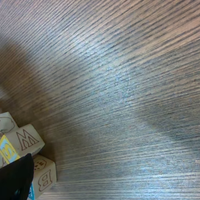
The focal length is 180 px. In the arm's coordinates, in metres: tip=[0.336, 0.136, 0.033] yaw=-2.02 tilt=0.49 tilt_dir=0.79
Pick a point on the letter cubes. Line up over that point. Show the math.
Letter cubes: pixel (14, 143)
Going straight down, the gripper lands at: (148, 132)
Offset right in the picture ≈ -0.126 m
Offset up in the picture ≈ -0.029 m
Picture right, in the arm's axes = (cos(yaw), sin(yaw)) = (cos(-2.02), sin(-2.02)) = (-0.434, -0.901)
Picture up, in the arm's axes = (-sin(yaw), cos(yaw)) = (0.901, -0.434)
Move = offset right × picture right + offset up × picture up = -0.126 × (-0.434, -0.901) + (-0.029) × (0.901, -0.434) = (0.029, 0.126) m
New position = tip + move = (0.336, 0.136) + (0.029, 0.126) = (0.365, 0.262) m
Length of the move = √(0.029² + 0.126²) = 0.129 m
Lined up already (within 0.02 m)? 0.129 ≥ 0.02, so no
